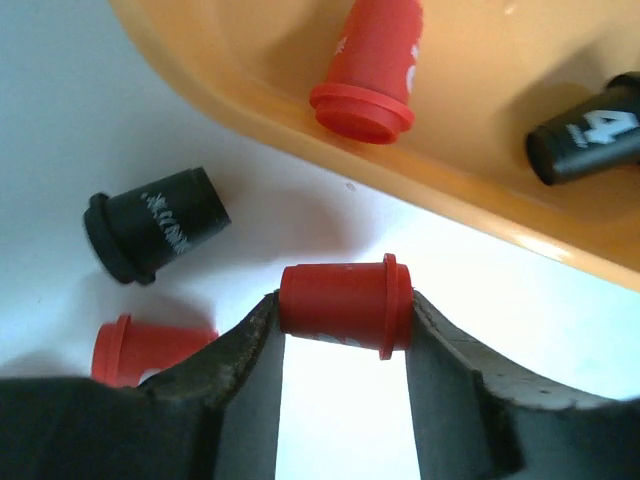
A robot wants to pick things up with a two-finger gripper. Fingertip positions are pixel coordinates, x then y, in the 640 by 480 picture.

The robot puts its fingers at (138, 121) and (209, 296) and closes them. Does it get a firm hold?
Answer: Yes

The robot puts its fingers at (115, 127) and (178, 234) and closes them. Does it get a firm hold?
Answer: No

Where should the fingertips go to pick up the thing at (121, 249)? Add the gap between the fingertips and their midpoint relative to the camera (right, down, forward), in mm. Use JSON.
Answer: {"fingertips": [[103, 145], [221, 266]], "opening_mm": 59, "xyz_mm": [-57, -12, 144]}

